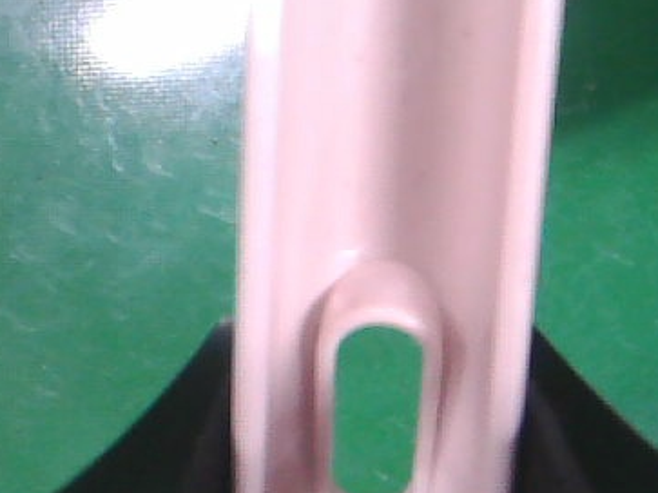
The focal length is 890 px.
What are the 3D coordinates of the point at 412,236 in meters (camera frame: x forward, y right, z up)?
(0.115, 0.011, 0.001)

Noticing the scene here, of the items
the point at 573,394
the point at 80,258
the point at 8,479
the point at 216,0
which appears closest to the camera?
the point at 573,394

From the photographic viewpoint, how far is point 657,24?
0.158 m

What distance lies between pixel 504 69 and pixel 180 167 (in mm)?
97

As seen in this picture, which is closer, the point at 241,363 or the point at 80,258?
the point at 241,363

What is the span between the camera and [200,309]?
0.676ft

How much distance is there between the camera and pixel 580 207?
0.597 ft

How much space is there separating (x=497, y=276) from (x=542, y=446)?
0.022 metres

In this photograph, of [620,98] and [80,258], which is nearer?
[620,98]

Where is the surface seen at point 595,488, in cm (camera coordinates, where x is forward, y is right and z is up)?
(7.7, 2.2, -2.0)

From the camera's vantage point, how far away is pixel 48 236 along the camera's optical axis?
0.199 m

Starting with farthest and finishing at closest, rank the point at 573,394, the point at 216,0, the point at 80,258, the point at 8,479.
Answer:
the point at 8,479 → the point at 80,258 → the point at 216,0 → the point at 573,394

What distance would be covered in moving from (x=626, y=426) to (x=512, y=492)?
1.8 centimetres

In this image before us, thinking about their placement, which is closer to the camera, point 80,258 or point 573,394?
point 573,394

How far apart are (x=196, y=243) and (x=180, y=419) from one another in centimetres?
10.8

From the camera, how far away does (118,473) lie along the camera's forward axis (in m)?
0.083

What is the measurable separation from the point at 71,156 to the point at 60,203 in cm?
1.2

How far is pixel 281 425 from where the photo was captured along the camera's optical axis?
9.0cm

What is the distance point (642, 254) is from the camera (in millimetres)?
186

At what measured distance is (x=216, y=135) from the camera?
181mm

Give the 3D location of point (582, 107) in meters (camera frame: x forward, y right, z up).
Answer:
(0.169, 0.049, 0.027)

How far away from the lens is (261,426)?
0.100m

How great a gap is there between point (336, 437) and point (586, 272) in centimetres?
6.9
